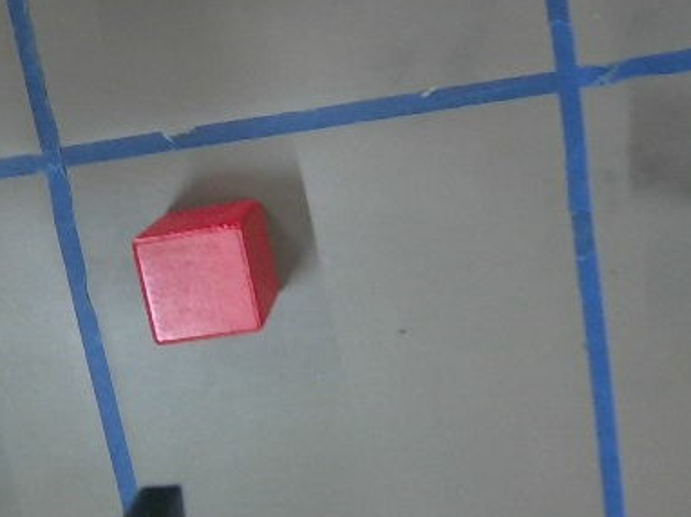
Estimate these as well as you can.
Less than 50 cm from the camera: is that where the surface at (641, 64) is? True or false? true
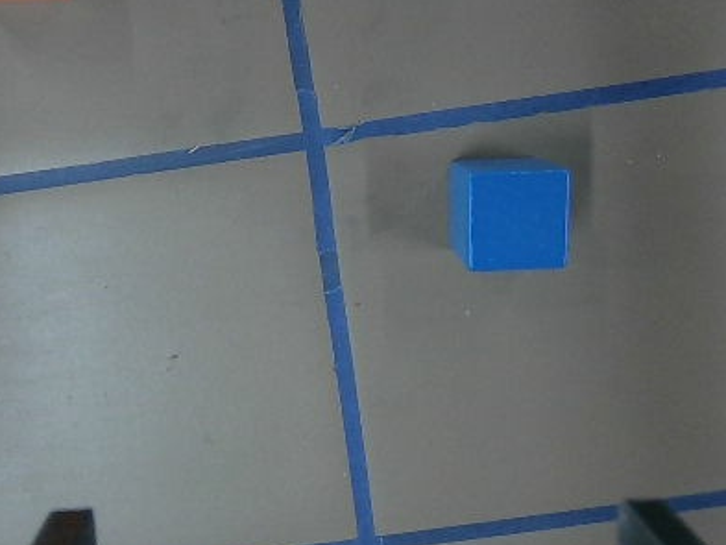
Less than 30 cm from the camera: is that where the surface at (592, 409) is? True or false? false
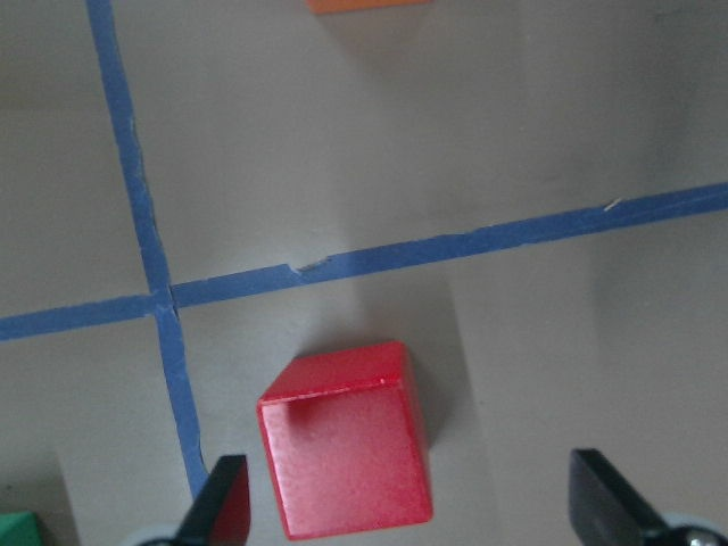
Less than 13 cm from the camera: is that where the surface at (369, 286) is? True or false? false
